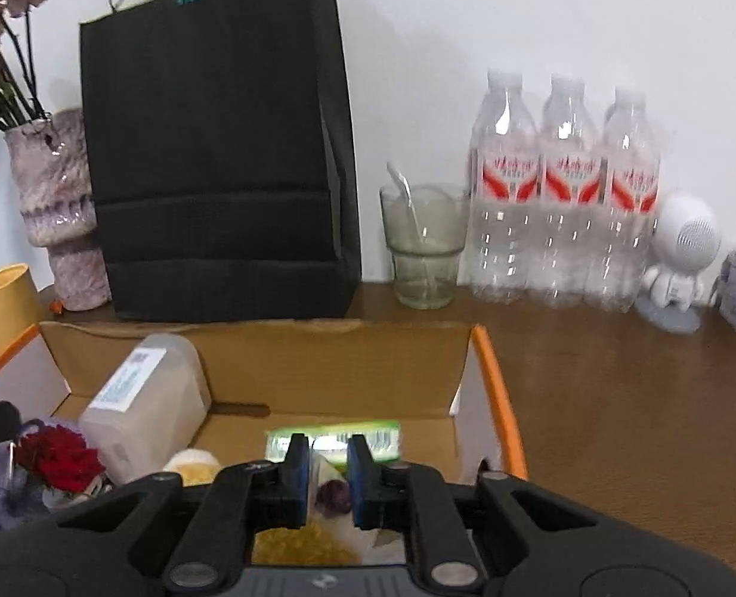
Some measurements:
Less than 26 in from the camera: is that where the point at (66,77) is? Yes.
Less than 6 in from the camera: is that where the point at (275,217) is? No.
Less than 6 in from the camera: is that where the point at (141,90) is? No.
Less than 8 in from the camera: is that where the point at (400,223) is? No.
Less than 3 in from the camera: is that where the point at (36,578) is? Yes.
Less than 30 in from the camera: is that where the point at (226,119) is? Yes.
